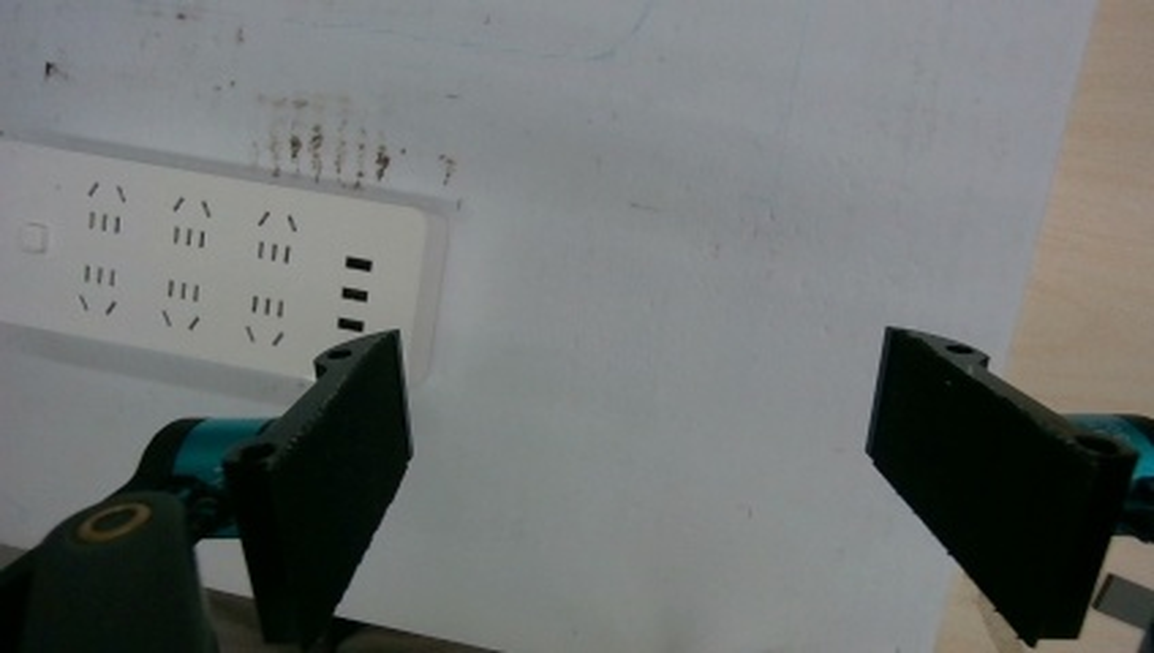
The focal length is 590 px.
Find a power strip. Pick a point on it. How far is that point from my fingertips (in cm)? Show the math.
Where the fingertips would meet: at (622, 370), depth ≈ 11.2 cm
Power strip: at (227, 270), depth ≈ 26.8 cm
Forward = object depth - fingertip depth = 26.8 - 11.2 = 15.6 cm
Right of the fingertips ≈ -16.8 cm
Down from the fingertips ≈ -3.4 cm
Distance = √(forward² + right² + down²) = √(15.6² + (-16.8)² + (-3.4)²) = 23.2 cm
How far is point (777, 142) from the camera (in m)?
0.268
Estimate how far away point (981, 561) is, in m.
0.079
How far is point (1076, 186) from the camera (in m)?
0.269
